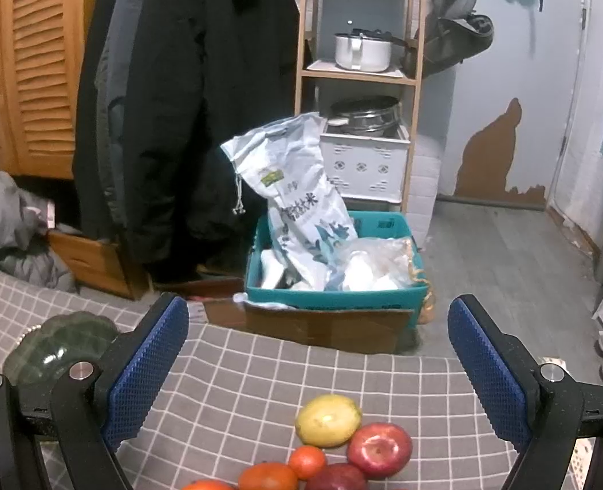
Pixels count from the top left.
**Question:** Which one is closer up, the spot at (557,186) or the spot at (253,113)?
**Answer:** spot at (253,113)

**Question:** Can you tell me whether the spot at (355,9) or the spot at (33,67) is closer to the camera?
**Answer:** spot at (33,67)

**Question:** Determine whether the spot at (393,147) is positioned farther from the camera than the spot at (207,286). Yes or no?
**Answer:** No

**Question:** Distance from camera to the spot at (444,370): does it exceed 0.7 metres? Yes or no?
**Answer:** No

**Question:** What is the true 3D distance from the spot at (393,147) to the spot at (253,113)? Report lengths in metres. A rough figure will do. Just the number.
**Answer:** 0.34

**Question:** Say how far the spot at (33,67) is from the spot at (355,9). Report lengths in metres. A rough figure will do. Just the number.
**Answer:** 0.98

**Question:** How far do you reckon the spot at (444,370) is from the spot at (207,286)? Report lengths in metres. A rough figure will do. Just the number.
**Answer:** 0.70

